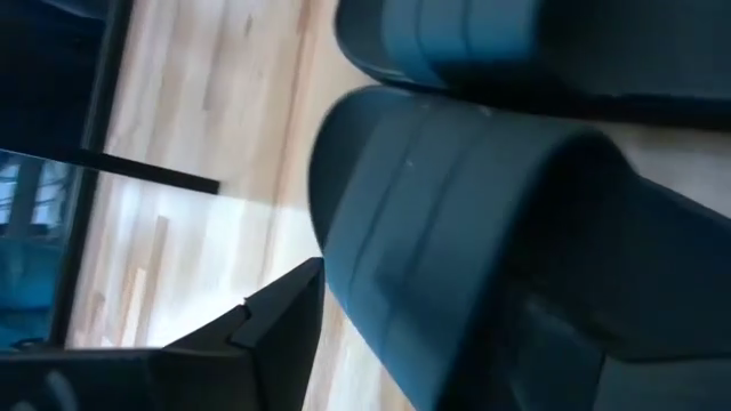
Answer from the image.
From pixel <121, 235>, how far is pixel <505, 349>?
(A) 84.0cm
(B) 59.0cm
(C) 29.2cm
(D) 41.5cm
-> D
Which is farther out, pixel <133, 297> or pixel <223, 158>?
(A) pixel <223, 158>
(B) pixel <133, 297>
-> B
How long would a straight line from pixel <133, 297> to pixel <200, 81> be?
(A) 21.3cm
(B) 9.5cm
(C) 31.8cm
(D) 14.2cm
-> A
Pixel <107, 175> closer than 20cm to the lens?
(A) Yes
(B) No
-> B
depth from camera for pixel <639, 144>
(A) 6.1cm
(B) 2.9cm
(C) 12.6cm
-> C
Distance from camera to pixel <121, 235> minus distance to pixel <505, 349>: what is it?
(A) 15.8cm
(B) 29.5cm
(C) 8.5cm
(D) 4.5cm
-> B
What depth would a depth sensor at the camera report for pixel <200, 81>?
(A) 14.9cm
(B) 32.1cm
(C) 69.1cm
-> B
